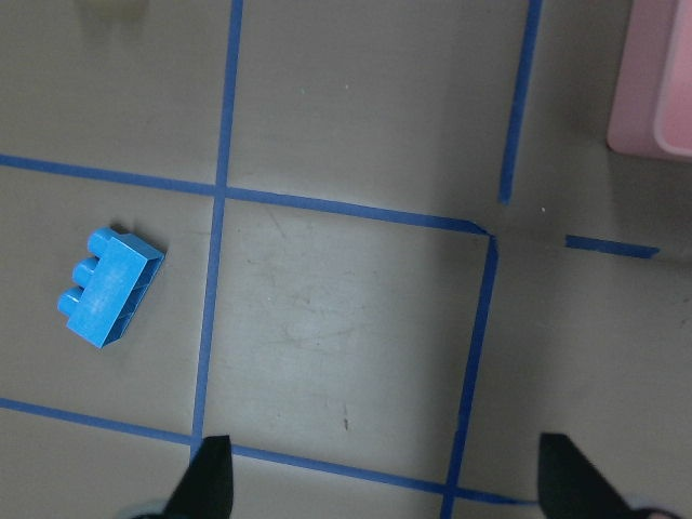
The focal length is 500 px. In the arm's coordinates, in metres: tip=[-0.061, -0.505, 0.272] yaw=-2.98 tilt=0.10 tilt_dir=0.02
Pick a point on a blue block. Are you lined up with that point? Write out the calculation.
Blue block: pixel (114, 280)
Spot straight below the gripper: (397, 295)
Error right in the picture: about -0.241 m
Error up in the picture: about 0.019 m
Picture right, in the arm's axes = (cos(yaw), sin(yaw)) = (cos(-2.98), sin(-2.98)) = (-0.987, -0.161)
Picture up, in the arm's axes = (-sin(yaw), cos(yaw)) = (0.161, -0.987)
Move = error right * picture right + error up * picture up = -0.241 * (-0.987, -0.161) + 0.019 * (0.161, -0.987) = (0.241, 0.020) m
New position = tip + move = (-0.061, -0.505) + (0.241, 0.020) = (0.180, -0.485) m
Distance to move = sqrt(0.241^2 + 0.020^2) = 0.242 m
Lined up (within 0.02 m)? 0.242 >= 0.02, so no
